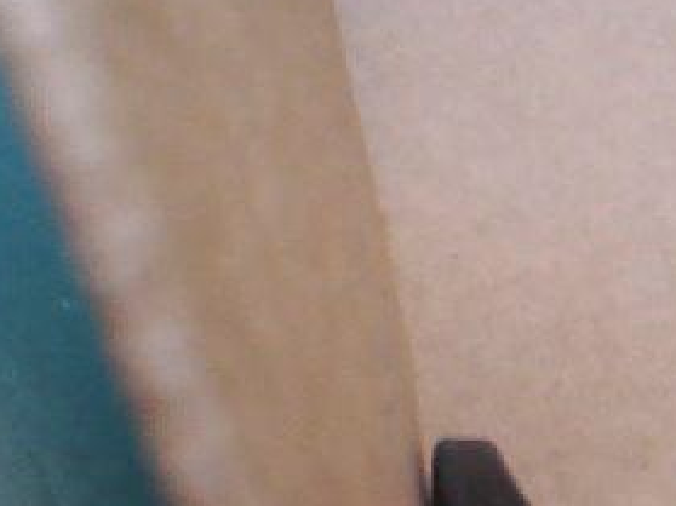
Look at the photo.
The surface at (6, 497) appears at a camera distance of 20.7 cm.
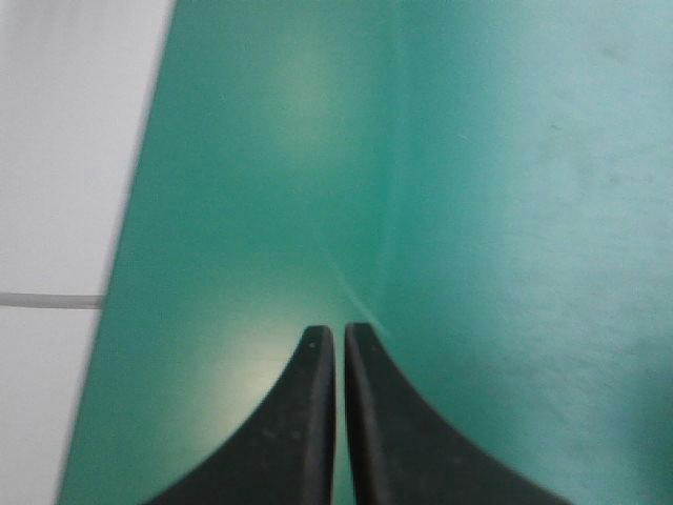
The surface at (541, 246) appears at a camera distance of 29.6 cm.
